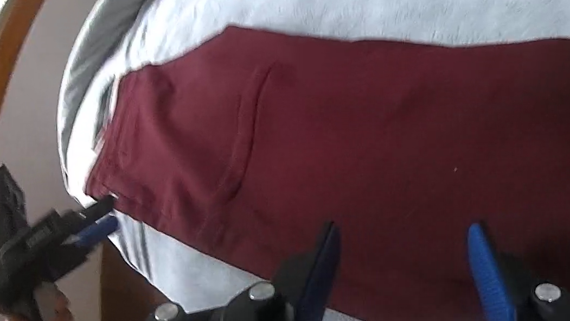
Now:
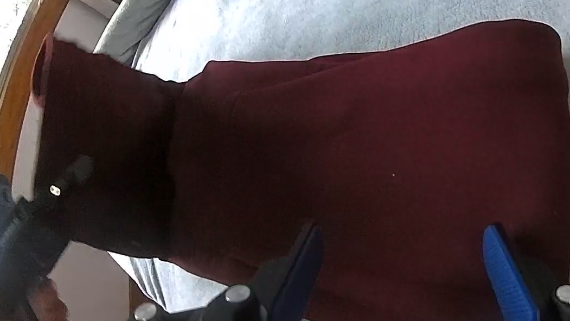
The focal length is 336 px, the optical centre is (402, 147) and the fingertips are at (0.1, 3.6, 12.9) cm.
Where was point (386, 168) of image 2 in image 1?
[441, 163]
